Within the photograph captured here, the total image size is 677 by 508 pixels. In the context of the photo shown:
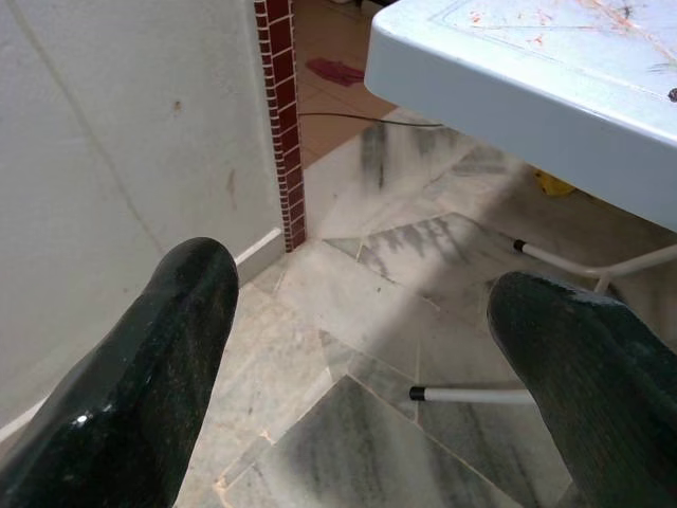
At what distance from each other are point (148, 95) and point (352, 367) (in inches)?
23.89

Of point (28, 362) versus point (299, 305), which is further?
point (299, 305)

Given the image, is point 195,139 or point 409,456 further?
point 409,456

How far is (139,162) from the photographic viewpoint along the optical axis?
2.099 ft

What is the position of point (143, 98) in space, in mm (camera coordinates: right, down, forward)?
(-270, -209, 592)

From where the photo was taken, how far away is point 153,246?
0.744 meters

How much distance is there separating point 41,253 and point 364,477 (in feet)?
2.074

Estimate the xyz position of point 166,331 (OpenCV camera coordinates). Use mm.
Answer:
(-26, 13, 66)

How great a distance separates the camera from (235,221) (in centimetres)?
86.8

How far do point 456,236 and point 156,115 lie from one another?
0.746 m

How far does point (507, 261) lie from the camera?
103.6 centimetres

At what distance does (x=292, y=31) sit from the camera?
0.691 meters

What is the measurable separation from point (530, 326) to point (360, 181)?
1.128 meters

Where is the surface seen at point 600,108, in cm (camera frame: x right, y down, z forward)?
(12.5, -6.8, 20.3)

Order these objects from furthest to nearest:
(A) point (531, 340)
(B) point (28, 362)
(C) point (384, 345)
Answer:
(C) point (384, 345), (B) point (28, 362), (A) point (531, 340)

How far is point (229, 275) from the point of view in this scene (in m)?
0.097

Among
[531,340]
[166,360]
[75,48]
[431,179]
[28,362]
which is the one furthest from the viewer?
[431,179]

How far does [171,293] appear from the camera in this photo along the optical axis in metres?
0.074

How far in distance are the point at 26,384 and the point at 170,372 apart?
82.1 cm

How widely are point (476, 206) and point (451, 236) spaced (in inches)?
5.35

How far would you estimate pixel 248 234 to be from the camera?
36.12 inches

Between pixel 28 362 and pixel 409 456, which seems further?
pixel 409 456

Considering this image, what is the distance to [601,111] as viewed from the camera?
0.202 meters
